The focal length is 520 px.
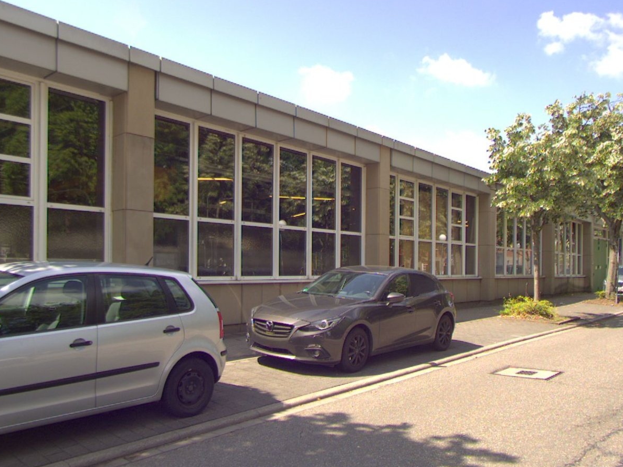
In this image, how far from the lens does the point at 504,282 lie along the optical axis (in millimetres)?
22538

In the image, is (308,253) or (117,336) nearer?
(117,336)

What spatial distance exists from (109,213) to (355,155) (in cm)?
751

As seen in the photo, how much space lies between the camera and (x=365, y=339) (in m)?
7.51

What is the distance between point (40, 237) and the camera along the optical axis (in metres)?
7.98

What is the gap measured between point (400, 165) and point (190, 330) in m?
11.5

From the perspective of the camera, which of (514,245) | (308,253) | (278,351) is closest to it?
(278,351)

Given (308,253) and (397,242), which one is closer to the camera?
(308,253)

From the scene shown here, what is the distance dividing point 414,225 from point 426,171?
168 cm

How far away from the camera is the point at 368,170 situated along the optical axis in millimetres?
14712

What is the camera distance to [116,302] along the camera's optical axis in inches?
224

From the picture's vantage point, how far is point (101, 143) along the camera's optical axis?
8.77 metres

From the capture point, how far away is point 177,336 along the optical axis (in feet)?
16.1

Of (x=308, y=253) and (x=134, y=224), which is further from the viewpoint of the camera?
(x=308, y=253)

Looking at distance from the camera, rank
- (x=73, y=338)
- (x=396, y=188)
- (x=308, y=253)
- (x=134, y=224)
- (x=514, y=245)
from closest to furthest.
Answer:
(x=73, y=338) < (x=134, y=224) < (x=308, y=253) < (x=396, y=188) < (x=514, y=245)

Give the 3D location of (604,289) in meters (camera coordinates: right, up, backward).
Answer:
(12.58, -2.33, -22.62)

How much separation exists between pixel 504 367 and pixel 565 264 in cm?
2540

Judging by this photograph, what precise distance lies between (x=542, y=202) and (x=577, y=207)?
2.84 m

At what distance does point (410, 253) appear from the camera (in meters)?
16.9

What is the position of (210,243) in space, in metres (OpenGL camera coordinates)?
(-2.85, -0.26, -14.52)

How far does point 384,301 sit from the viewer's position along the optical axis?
319 inches

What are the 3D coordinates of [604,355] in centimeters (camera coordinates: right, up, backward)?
(485, -194, -863)

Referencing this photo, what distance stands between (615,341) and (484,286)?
9.88m
